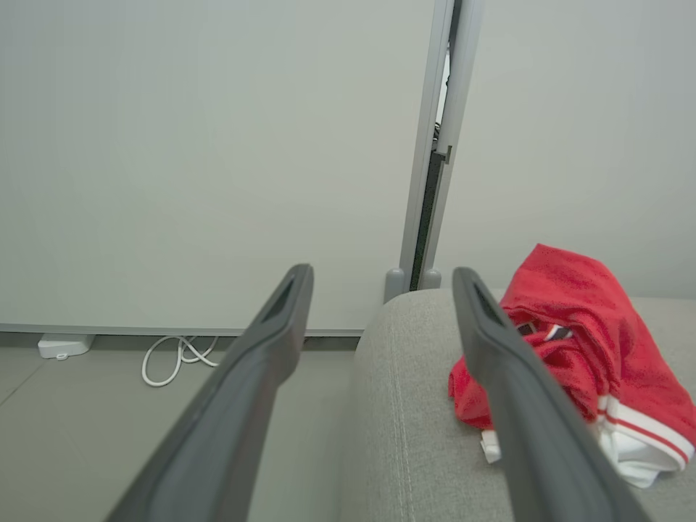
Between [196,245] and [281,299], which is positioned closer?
[281,299]

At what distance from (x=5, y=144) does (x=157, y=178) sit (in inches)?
9.77

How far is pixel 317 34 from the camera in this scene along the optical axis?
55.7 centimetres

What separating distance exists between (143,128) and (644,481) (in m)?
0.77

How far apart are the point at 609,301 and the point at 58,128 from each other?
80.0 cm

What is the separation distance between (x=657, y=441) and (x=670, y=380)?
39 mm

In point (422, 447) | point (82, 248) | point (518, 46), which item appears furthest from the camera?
point (82, 248)

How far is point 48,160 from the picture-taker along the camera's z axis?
0.64 m

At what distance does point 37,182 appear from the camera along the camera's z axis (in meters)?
0.66

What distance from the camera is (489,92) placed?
0.59m

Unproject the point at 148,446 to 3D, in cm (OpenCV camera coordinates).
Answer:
(-33.9, 31.8, 63.2)

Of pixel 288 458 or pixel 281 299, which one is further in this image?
pixel 288 458

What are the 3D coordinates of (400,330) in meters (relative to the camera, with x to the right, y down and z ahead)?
(0.060, 0.080, 0.407)

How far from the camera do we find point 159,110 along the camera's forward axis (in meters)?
0.61

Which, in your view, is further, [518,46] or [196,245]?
[196,245]

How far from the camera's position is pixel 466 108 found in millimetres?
607

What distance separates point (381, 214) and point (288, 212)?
0.585 feet

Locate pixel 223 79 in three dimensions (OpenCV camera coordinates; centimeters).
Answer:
(-20.0, -29.3, 58.6)

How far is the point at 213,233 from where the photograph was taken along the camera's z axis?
0.71 m

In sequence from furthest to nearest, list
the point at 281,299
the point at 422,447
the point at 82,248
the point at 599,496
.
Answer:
1. the point at 82,248
2. the point at 422,447
3. the point at 281,299
4. the point at 599,496

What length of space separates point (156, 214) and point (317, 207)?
0.29 m

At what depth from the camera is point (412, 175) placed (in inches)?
26.11

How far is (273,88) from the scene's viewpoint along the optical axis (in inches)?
23.33
